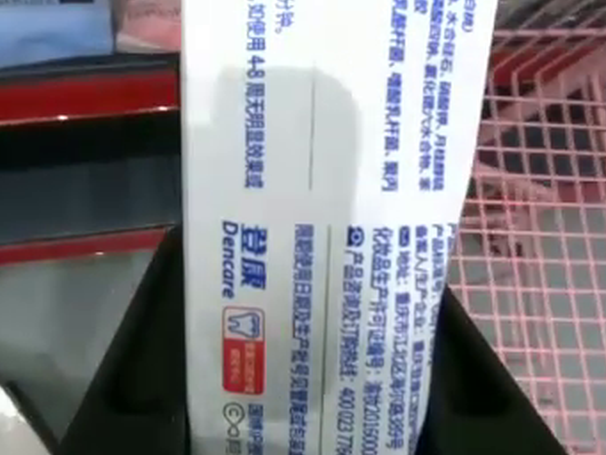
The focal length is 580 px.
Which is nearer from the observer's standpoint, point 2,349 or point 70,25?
point 70,25

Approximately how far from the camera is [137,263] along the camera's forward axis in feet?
3.21

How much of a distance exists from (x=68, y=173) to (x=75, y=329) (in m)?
0.26

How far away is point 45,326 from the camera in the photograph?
0.93 m

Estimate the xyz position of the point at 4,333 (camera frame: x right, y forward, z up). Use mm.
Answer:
(-496, 914, -175)

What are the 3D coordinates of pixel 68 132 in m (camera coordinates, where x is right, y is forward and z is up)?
(-0.379, 0.916, 0.152)

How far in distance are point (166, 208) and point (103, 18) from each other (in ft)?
1.45

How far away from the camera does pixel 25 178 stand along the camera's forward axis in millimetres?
889

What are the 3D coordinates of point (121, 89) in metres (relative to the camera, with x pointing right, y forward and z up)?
(-0.175, 0.554, 0.131)

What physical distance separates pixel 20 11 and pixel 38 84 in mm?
63

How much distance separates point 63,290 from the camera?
942 millimetres

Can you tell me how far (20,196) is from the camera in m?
0.88

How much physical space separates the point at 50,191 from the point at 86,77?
1.379 feet

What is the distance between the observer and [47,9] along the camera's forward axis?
1.643ft

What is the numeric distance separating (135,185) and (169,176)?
0.184 feet

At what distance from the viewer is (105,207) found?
90.5 cm

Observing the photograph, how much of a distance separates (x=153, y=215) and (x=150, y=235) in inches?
1.25

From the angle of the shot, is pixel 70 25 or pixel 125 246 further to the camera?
pixel 125 246

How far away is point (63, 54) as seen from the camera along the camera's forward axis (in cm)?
51.8

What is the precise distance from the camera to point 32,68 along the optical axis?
0.52 metres
